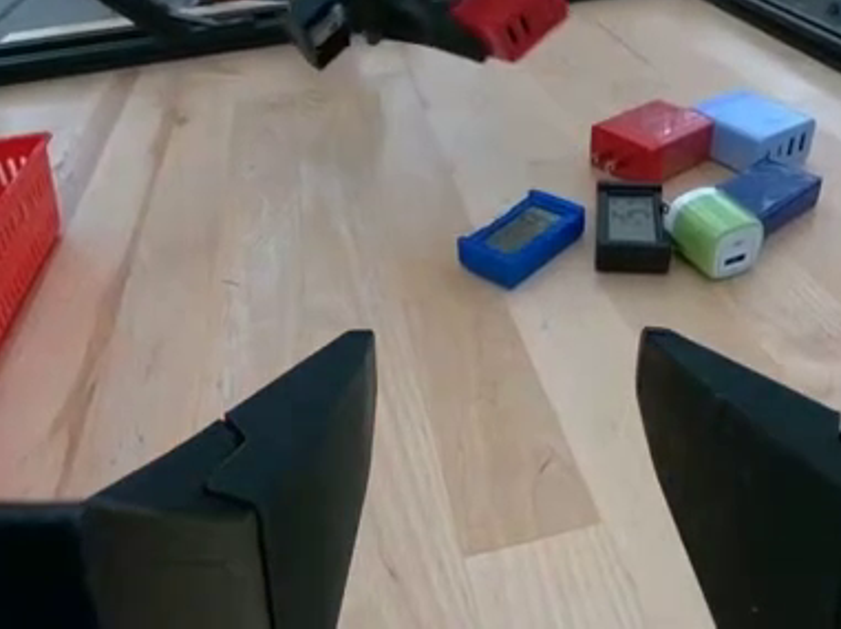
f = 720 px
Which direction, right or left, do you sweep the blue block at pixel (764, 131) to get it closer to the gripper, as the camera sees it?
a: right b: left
b
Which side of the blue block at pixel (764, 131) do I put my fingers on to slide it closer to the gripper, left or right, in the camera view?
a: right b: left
a
